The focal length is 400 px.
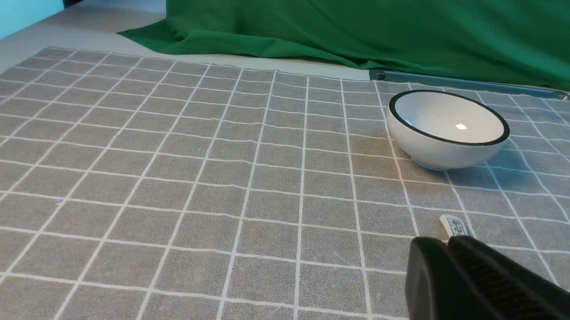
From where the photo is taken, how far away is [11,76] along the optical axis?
50.2 cm

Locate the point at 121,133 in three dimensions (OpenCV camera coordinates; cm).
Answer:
(-17.0, -3.2, 41.6)

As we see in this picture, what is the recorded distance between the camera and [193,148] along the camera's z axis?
1.327 feet

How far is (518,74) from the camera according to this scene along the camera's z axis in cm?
61.0

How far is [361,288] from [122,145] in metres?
0.27

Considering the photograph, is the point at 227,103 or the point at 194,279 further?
the point at 227,103

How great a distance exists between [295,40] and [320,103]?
153 mm

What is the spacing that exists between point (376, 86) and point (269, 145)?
0.23 m

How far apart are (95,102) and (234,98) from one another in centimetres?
15.9

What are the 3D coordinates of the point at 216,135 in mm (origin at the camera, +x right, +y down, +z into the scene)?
(-75, -31, 428)

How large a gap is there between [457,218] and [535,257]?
0.06 m

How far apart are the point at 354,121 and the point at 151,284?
303mm

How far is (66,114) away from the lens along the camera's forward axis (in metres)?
0.44

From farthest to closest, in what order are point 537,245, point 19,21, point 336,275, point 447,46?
1. point 19,21
2. point 447,46
3. point 537,245
4. point 336,275

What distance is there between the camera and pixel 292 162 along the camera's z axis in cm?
40.0

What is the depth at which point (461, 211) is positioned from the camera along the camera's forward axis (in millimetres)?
357

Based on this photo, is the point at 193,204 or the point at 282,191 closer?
the point at 193,204

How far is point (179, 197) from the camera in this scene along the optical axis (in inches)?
13.53

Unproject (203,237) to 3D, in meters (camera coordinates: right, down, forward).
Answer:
(-0.063, 0.056, 0.308)

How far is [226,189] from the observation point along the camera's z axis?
0.36 meters

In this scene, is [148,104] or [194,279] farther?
[148,104]

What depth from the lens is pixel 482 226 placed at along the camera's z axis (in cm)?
34.5

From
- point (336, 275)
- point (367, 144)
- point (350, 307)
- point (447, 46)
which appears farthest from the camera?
point (447, 46)
